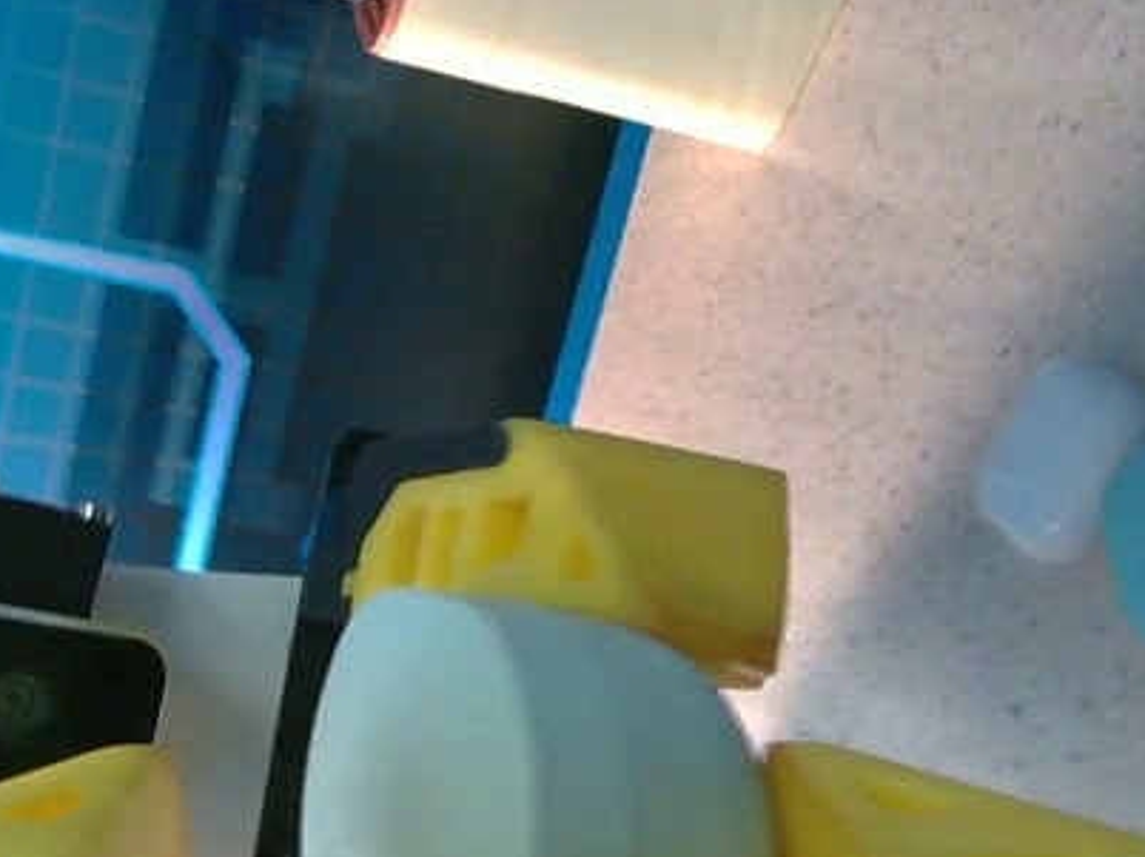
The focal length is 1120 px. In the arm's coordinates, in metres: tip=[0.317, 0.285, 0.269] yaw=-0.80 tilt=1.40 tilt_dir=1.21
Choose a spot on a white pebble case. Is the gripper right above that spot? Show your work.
White pebble case: pixel (1066, 456)
Where the gripper would land: (465, 801)
Offset right in the image ≈ -0.100 m (measured parallel to the ground, though from here the point appears right of the landing spot)
Offset up in the image ≈ 0.151 m
Image right, in the arm's axes = (cos(yaw), sin(yaw)) = (cos(-0.80), sin(-0.80)) = (0.697, -0.717)
Image up, in the arm's axes = (-sin(yaw), cos(yaw)) = (0.717, 0.697)
Move = offset right × image right + offset up × image up = -0.100 × (0.697, -0.717) + 0.151 × (0.717, 0.697) = (0.039, 0.177) m
Target = tip + move = (0.317, 0.285) + (0.039, 0.177) = (0.356, 0.462) m
Length of the move = √(0.039² + 0.177²) = 0.181 m
Lined up (within 0.02 m)? 0.181 ≥ 0.02, so no
